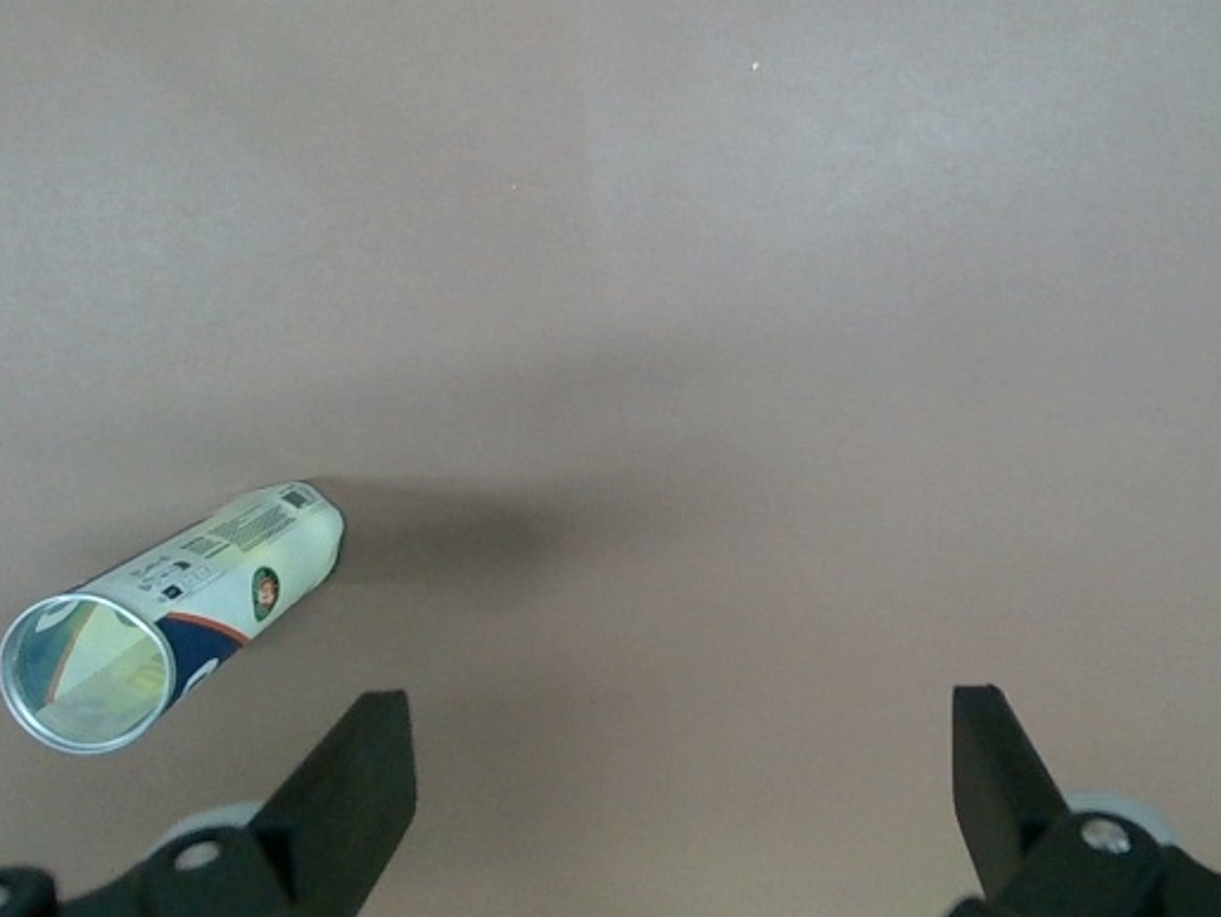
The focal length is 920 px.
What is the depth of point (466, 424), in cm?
60.5
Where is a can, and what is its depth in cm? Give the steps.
Location: (108, 652)
Edges: (144, 552), (208, 674)
Span in the image = sqrt((208 - 144)^2 + (674 - 552)^2) = 138 px
Real span: about 6.8 cm
Distance = focal length * real span / span in the image = 920 * 6.8 / 138 = 45.3 cm
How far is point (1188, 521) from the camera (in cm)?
62.2
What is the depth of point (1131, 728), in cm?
64.3
